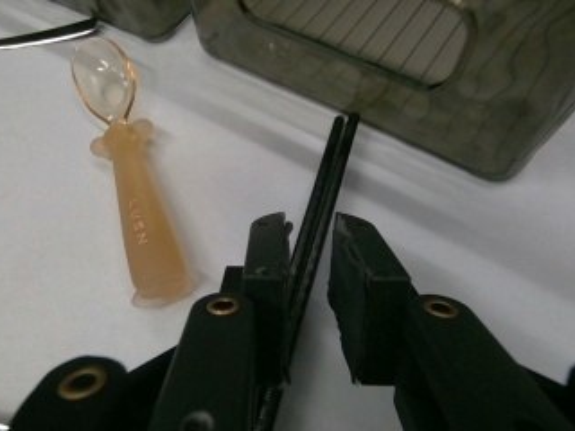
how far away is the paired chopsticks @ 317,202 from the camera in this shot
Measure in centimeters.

Roughly 14.5cm

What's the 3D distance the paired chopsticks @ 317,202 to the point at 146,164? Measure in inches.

Roughly 2.7in

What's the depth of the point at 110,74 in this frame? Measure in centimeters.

Roughly 18.6cm

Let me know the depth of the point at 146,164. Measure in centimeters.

Roughly 15.3cm

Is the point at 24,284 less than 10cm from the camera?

No

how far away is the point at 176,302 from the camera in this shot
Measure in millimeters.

Roughly 135mm

